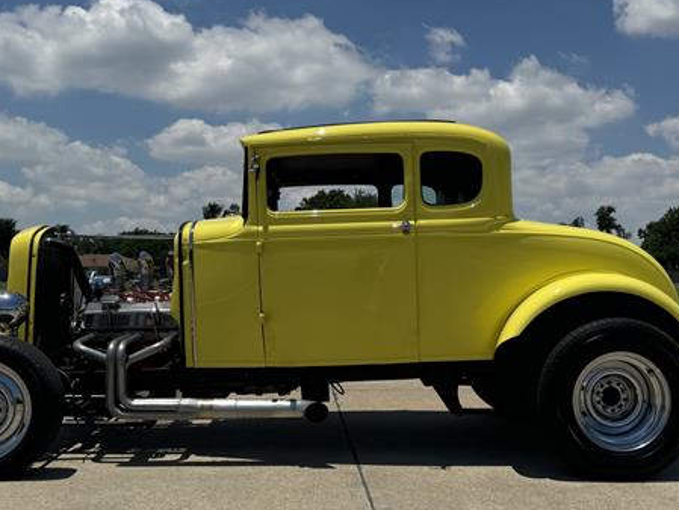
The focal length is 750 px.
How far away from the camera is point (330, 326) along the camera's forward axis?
481 cm

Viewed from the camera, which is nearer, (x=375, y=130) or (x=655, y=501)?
(x=655, y=501)

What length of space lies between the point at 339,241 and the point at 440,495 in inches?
64.8

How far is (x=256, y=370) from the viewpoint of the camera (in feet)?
16.2

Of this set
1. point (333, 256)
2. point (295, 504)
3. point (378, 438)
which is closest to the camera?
point (295, 504)

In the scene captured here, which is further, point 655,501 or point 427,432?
point 427,432

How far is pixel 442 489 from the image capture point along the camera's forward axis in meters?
4.33

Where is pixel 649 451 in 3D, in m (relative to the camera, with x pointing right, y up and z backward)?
(1.88, -1.19, -4.59)

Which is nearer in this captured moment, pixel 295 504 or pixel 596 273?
pixel 295 504

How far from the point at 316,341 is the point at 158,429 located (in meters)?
1.90

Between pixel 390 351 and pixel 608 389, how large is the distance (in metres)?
1.39

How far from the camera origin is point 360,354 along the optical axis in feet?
15.9

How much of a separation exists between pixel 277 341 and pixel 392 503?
1.29 meters

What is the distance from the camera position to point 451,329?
15.8 feet

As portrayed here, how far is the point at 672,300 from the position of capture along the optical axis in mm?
4875

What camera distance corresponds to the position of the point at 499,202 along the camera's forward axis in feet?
16.1

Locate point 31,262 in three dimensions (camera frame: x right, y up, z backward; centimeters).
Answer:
(-216, -5, -519)

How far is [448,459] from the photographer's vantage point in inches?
198

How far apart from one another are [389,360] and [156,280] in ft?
6.26

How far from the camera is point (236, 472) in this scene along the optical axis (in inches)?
183

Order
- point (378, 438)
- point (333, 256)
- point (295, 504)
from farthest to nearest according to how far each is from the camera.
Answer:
point (378, 438) → point (333, 256) → point (295, 504)

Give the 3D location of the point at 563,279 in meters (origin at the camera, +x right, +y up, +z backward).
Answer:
(1.44, -0.16, -4.84)

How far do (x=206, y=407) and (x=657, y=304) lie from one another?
2.93m
